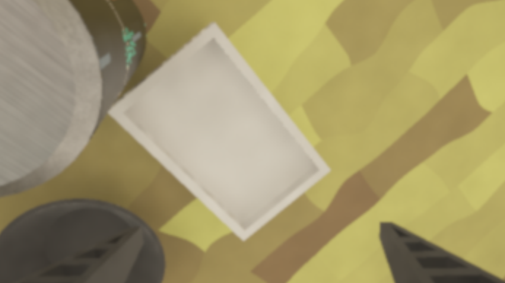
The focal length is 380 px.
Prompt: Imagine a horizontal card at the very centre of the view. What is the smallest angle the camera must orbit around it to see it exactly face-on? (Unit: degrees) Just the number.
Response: 22

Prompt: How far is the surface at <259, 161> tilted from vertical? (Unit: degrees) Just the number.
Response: 90

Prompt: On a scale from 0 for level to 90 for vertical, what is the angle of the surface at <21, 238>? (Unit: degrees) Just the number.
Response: 56

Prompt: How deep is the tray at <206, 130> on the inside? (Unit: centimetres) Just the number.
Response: 0.8

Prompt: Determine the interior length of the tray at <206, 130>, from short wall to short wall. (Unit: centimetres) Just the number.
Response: 10.0

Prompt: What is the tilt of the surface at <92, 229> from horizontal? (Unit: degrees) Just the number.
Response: 0

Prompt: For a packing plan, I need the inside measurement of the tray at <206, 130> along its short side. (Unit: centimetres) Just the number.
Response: 6.0

